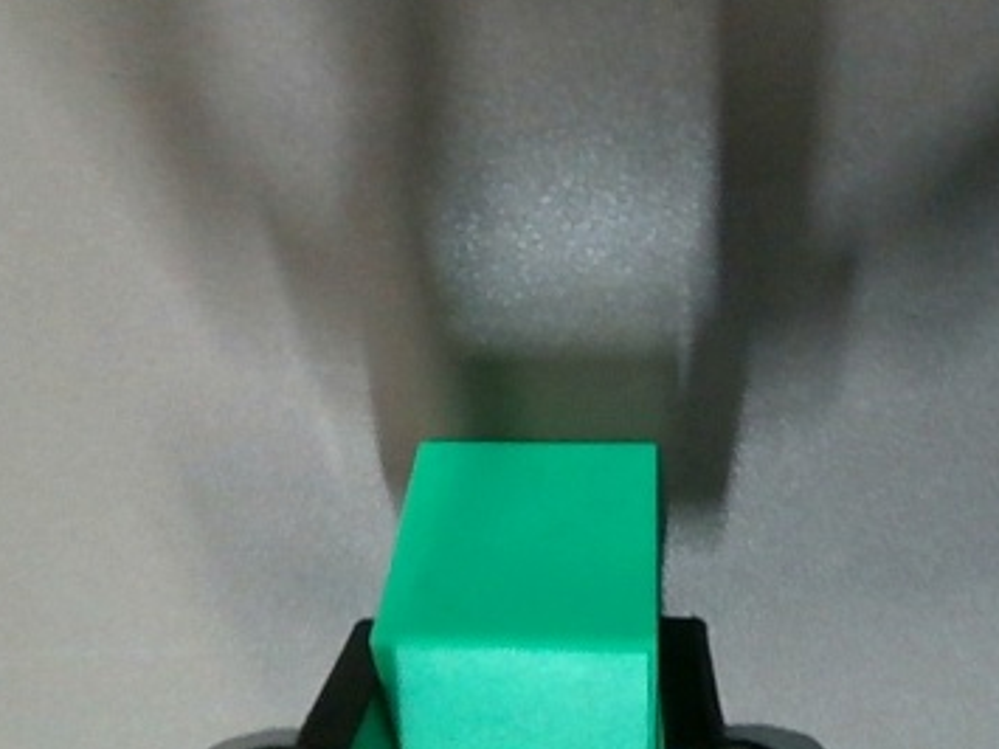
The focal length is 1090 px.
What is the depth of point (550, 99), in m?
0.131
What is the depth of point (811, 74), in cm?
12.8
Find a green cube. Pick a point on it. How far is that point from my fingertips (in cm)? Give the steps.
Where the fingertips would meet: at (529, 674), depth ≈ 16.4 cm
Green cube: at (516, 626), depth ≈ 13.3 cm
Forward = object depth - fingertip depth = 13.3 - 16.4 = -3.1 cm
Right of the fingertips ≈ 0.0 cm
Down from the fingertips ≈ -1.7 cm
Total distance = sqrt(forward^2 + right^2 + down^2) = sqrt((-3.1)^2 + 0.0^2 + (-1.7)^2) = 3.5 cm
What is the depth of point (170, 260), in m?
0.147
